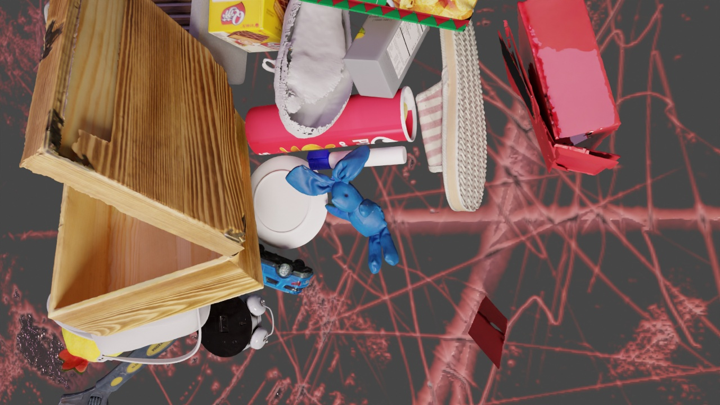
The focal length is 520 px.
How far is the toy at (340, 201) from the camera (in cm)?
66.7
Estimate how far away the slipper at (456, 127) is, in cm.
61.6
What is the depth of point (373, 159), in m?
0.682
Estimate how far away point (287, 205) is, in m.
0.734
